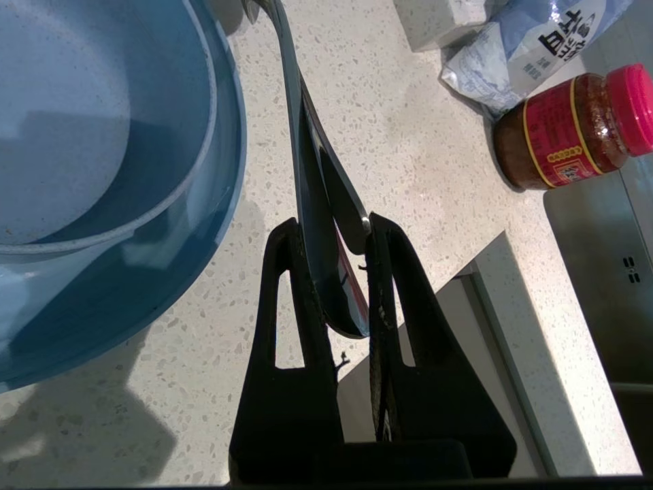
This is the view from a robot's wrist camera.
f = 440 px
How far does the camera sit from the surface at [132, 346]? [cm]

about 15 cm

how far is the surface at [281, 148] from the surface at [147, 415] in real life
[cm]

about 13 cm

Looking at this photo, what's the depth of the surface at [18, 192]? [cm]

about 14 cm

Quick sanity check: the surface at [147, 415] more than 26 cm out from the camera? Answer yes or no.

no

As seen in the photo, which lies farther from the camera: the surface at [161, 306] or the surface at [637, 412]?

the surface at [637, 412]

